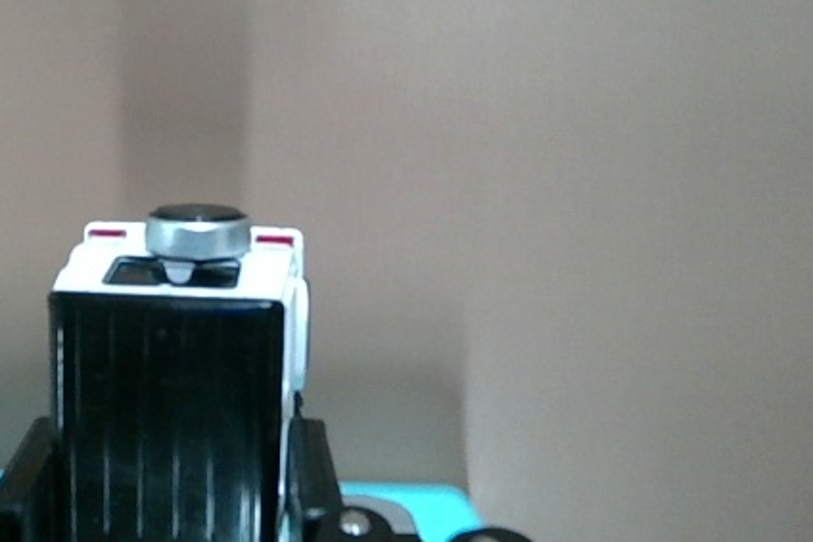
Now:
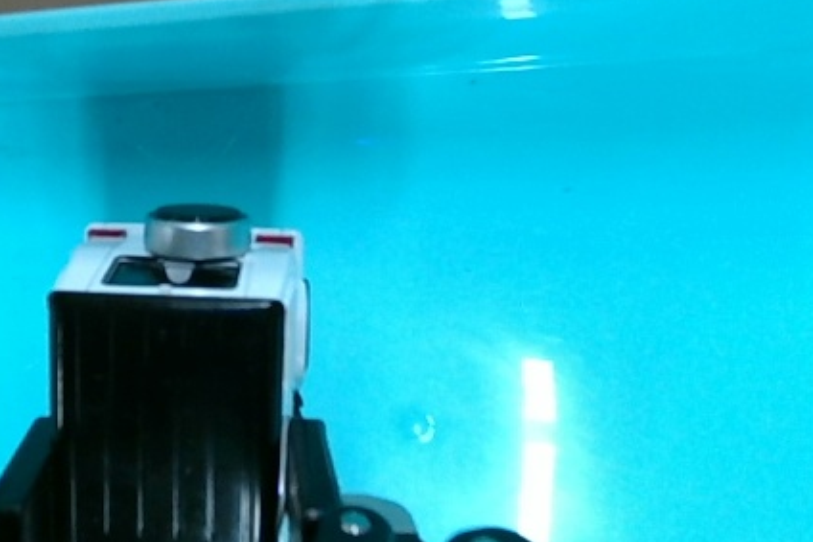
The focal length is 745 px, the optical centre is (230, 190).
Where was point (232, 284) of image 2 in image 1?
moved
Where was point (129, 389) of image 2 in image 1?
moved
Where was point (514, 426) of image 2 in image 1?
out of view
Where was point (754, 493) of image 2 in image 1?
out of view
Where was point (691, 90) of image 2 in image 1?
hidden
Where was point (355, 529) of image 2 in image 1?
on the gripper
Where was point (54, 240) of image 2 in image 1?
out of view
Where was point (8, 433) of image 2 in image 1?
out of view
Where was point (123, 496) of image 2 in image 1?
moved
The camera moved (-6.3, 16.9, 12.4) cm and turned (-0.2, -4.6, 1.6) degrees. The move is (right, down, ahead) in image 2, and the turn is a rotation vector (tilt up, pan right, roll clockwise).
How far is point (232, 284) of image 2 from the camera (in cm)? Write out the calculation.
In image 1: it moved, so can't triangulate
Depth ~ 14.1 cm
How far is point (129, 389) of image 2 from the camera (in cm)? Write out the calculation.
In image 1: it moved, so can't triangulate
Depth ~ 13.7 cm
